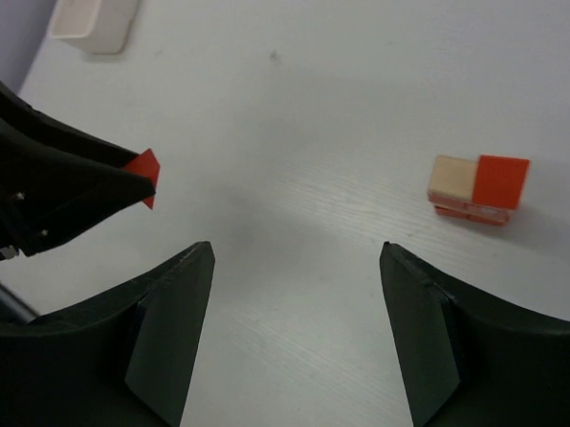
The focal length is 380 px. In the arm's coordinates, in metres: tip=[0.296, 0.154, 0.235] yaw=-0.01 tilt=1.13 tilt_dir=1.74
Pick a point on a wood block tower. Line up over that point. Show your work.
Wood block tower: pixel (476, 191)
Going straight down, the gripper lands at: (386, 274)
Error right in the picture ≈ 0.078 m
Error up in the picture ≈ 0.051 m
Picture right, in the arm's axes = (cos(yaw), sin(yaw)) = (cos(-0.01), sin(-0.01)) = (1.000, -0.010)
Picture up, in the arm's axes = (-sin(yaw), cos(yaw)) = (0.010, 1.000)
Move = error right × picture right + error up × picture up = 0.078 × (1.000, -0.010) + 0.051 × (0.010, 1.000) = (0.079, 0.050) m
Target = tip + move = (0.296, 0.154) + (0.079, 0.050) = (0.375, 0.204) m
Length of the move = √(0.079² + 0.050²) = 0.093 m
Lined up already (within 0.02 m)? 0.093 ≥ 0.02, so no
